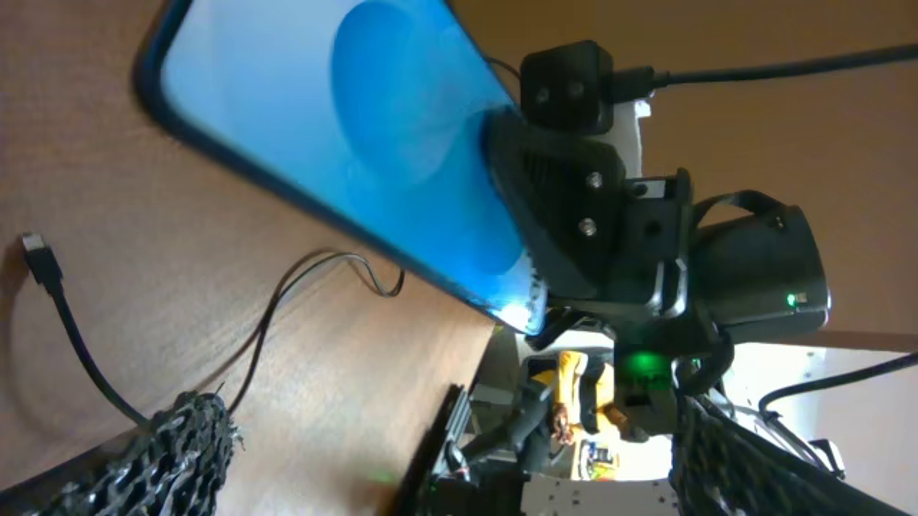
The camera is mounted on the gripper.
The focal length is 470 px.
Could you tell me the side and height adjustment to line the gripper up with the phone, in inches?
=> Left by 1.1 in, up by 2.4 in.
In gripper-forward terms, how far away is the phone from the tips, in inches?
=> 1.5 in.
